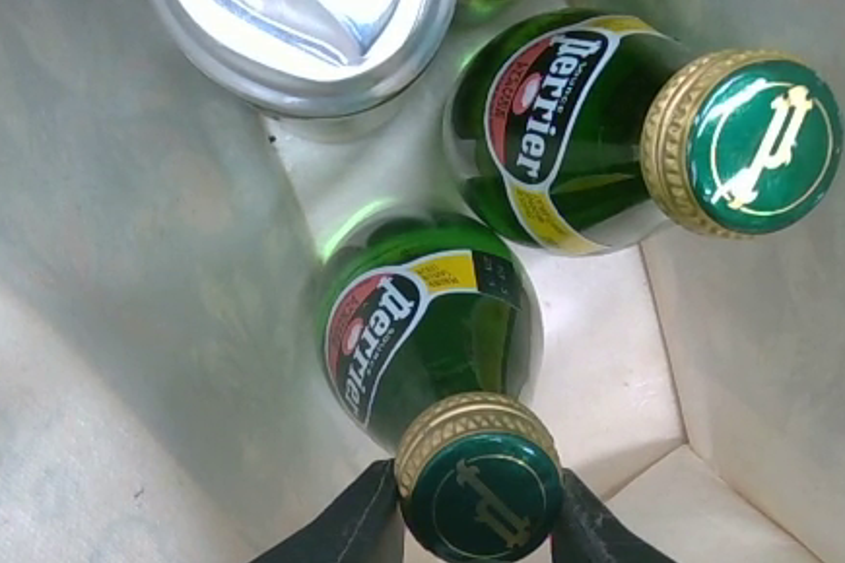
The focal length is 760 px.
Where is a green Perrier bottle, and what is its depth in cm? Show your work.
Location: (593, 129)
Opposite edges: (643, 22), (643, 237)
Apparent size = 237 − 22 = 215 px
True size ≈ 4.6 cm
Distance from the camera = focal length × true size ÷ apparent size = 760 × 4.6 ÷ 215 = 16.3 cm
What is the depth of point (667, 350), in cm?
31.4
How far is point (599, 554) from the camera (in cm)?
9.7
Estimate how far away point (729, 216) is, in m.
0.113
